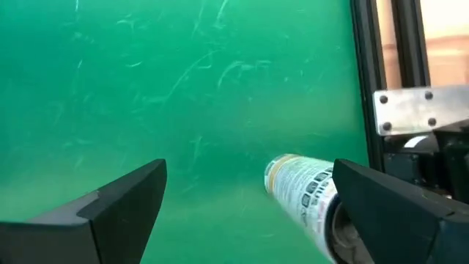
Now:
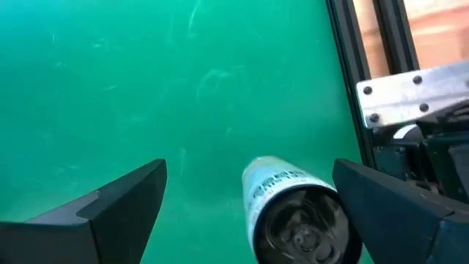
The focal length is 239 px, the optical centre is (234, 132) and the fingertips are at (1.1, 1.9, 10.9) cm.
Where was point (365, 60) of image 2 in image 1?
[383, 71]
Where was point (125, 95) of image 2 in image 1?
[145, 75]
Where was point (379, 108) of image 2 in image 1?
[393, 117]
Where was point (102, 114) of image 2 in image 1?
[119, 91]
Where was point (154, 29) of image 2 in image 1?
[183, 14]
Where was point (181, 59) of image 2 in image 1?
[206, 47]
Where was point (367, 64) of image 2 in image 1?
[384, 75]
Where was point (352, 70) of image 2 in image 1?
[371, 78]
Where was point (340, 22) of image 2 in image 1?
[364, 32]
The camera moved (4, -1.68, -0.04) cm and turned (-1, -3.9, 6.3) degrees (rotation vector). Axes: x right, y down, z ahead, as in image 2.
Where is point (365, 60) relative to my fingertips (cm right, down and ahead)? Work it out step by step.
Match in image 1: (383, 71)
Lens distortion: small
Without the rotation = (383, 71) rotated by (1, 3.9, -6.3) degrees = (399, 46)
Shift in x = 399 - 365 = 34 px
Pixels from centre = 399 - 234 = 165 px
Depth = (focal length · move right - pixels from centre · move ahead) / shift = (239 · 4 - 165 · (-0.04)) / 34 = (956 - (-6.6)) / 34 = 962.6 / 34 = 28.3 cm
Right of the camera ≈ 15.7 cm
Down from the camera ≈ -8.6 cm
From the fingertips = (right, down, depth) - fingertips = (15.7, -8.6, 28.3) - (1.1, 1.9, 10.9) = (14.6, -10.5, 17.4) cm
Between the fingers? no
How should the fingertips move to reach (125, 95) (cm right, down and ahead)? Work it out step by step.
Match in image 1: (145, 75)
Lens distortion: small
Without the rotation = (145, 75) rotated by (1, 3.9, -6.3) degrees = (157, 81)
Shift in x = 157 - 125 = 32 px
Pixels from centre = 157 - 234 = -77 px
Depth = (focal length · move right - pixels from centre · move ahead) / shift = (239 · 4 - (-77) · (-0.04)) / 32 = (956 - 3.08) / 32 = 952.92 / 32 = 29.8 cm
Right of the camera = (x - centre x) · depth / focal length = (125 - 234) · 29.8 / 239 = -13.6 cm
Down from the camera = (y - centre y) · depth / focal length = (95 - 132) · 29.8 / 239 = -4.6 cm
From the fingertips = (right, down, depth) - fingertips = (-13.6, -4.6, 29.8) - (1.1, 1.9, 10.9) = (-14.7, -6.5, 18.9) cm
Between the fingers? no
